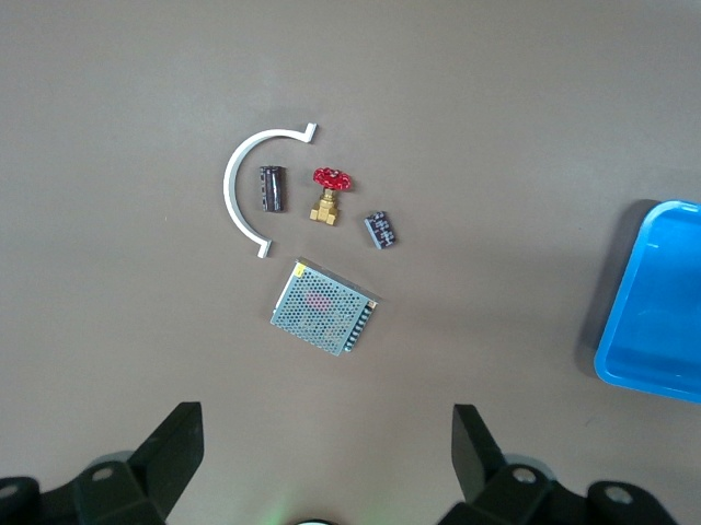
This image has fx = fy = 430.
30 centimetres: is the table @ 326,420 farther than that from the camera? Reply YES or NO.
YES
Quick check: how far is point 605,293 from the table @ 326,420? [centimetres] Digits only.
45.6
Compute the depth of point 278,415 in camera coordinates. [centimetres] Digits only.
67.6
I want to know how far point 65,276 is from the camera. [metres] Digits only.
0.654
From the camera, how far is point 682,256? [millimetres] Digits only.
581
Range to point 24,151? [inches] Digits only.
24.4
